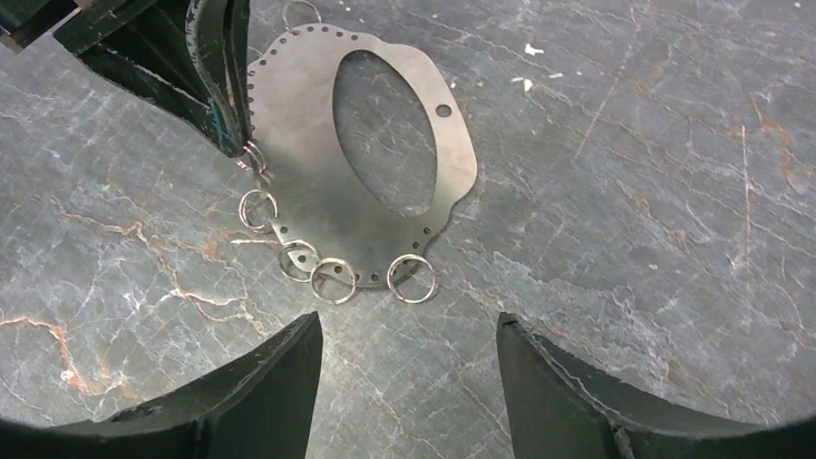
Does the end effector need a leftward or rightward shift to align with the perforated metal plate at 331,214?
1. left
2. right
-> 1. left
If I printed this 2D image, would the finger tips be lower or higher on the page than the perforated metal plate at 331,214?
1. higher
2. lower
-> 2. lower
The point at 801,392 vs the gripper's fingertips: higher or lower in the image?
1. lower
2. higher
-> 1. lower
